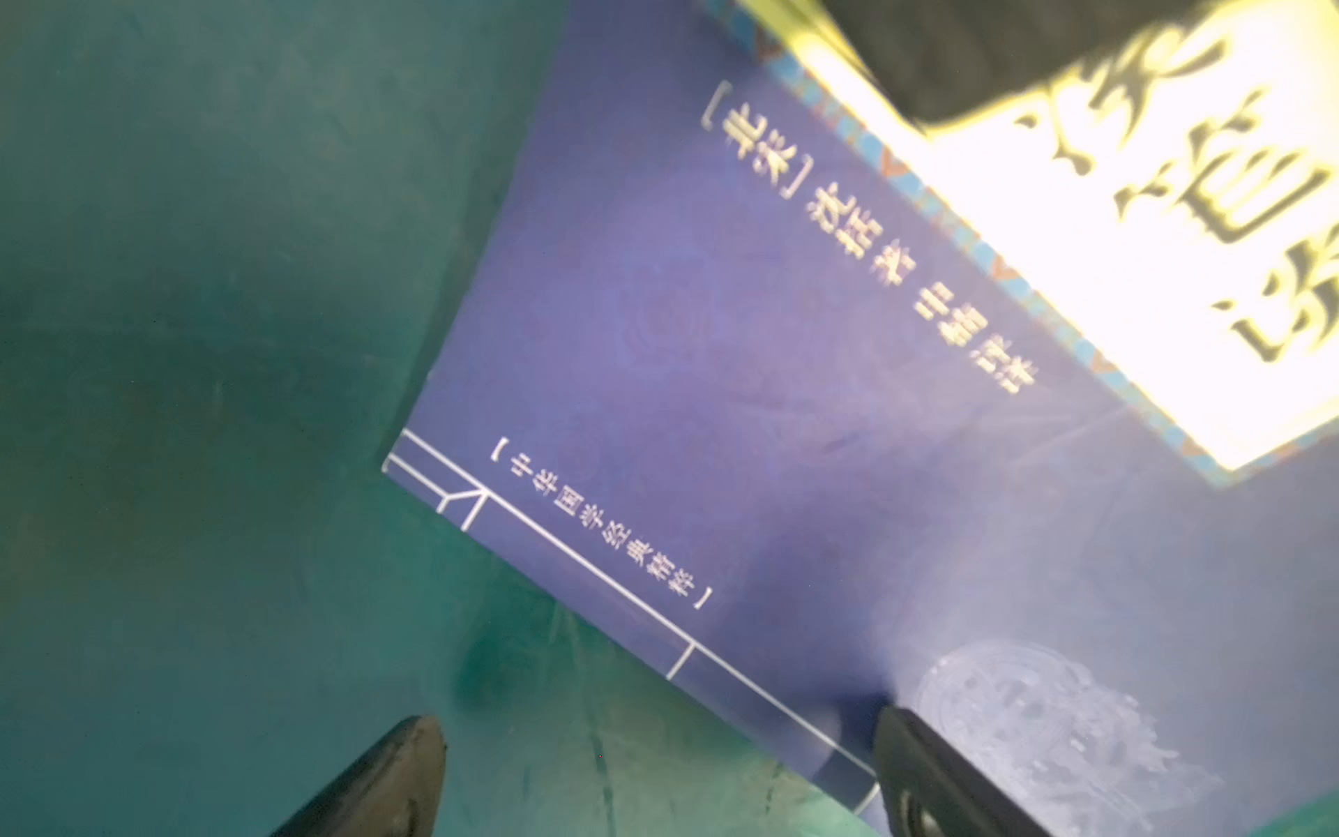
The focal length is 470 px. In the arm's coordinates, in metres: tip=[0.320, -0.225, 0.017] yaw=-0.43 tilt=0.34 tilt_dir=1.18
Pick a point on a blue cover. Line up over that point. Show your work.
Blue cover: at (853, 513)
Going straight down, the gripper lands at: (663, 682)
Error right in the image ≈ 0.037 m
Error up in the image ≈ 0.036 m
Image right, in the arm's axes = (cos(yaw), sin(yaw)) = (cos(-0.43), sin(-0.43)) = (0.909, -0.417)
Image up, in the arm's axes = (-sin(yaw), cos(yaw)) = (0.417, 0.909)
Move = error right × image right + error up × image up = 0.037 × (0.909, -0.417) + 0.036 × (0.417, 0.909) = (0.049, 0.017) m
New position = tip + move = (0.320, -0.225) + (0.049, 0.017) = (0.369, -0.208) m
Distance to move = √(0.049² + 0.017²) = 0.052 m
Lined up before the move (within 0.02 m)? 0.052 ≥ 0.02, so no
